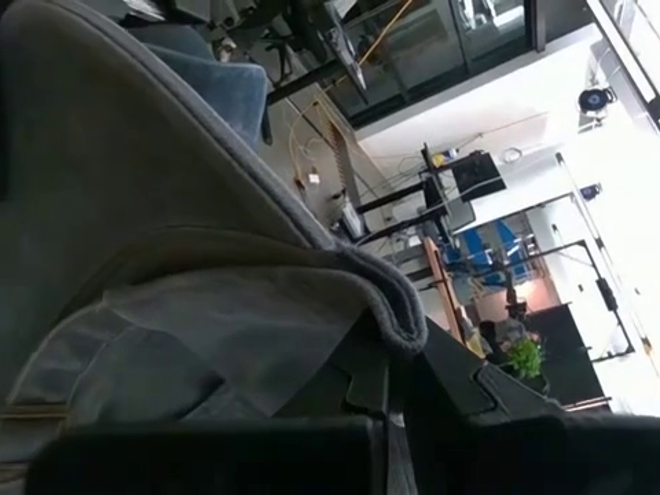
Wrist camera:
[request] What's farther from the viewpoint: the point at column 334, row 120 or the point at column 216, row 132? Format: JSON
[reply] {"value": "point at column 334, row 120"}
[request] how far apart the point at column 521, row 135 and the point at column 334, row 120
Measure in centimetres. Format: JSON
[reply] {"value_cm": 225.0}
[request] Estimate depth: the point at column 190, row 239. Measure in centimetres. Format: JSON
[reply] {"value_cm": 12.6}
